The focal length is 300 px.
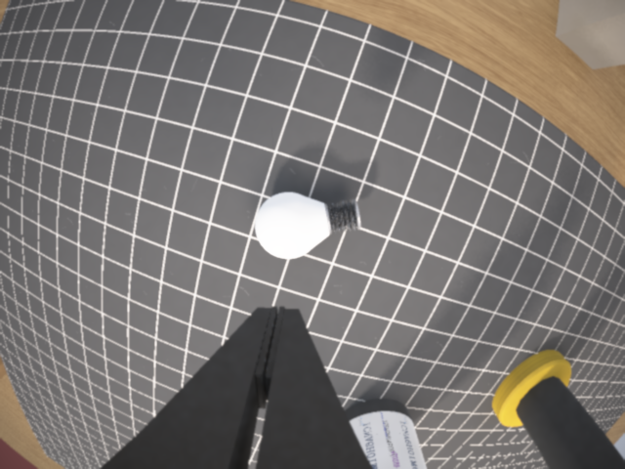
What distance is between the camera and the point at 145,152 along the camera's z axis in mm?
169

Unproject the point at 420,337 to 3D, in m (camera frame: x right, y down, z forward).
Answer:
(0.079, 0.076, 0.204)

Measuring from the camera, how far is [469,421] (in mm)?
235

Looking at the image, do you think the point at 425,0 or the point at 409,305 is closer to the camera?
the point at 409,305

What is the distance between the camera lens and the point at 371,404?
0.217 m

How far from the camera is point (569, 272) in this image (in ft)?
0.620

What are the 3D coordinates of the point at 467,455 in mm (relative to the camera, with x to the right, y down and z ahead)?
(182, 260, 256)

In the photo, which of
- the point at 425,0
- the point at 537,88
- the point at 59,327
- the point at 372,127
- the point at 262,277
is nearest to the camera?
the point at 372,127

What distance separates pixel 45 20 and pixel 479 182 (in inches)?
14.28

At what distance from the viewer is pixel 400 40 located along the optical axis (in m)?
0.149

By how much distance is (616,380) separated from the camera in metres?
0.238

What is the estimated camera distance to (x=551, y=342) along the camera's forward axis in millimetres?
209

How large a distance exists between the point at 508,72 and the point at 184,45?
116.4cm

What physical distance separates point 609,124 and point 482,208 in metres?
1.534

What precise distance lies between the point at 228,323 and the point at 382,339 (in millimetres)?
111

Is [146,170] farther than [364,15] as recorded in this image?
No

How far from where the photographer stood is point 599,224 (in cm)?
17.7
